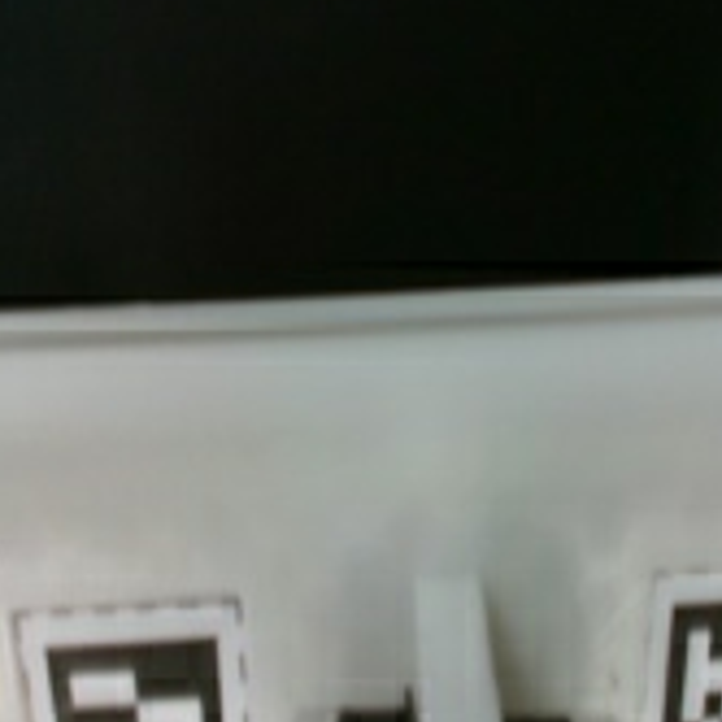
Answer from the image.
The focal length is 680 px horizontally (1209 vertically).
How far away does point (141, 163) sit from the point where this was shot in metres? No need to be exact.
0.12 metres
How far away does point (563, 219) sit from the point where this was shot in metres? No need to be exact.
0.12 metres
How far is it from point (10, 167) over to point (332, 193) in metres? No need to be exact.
0.05 metres
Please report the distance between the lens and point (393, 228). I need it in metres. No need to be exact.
0.12 metres
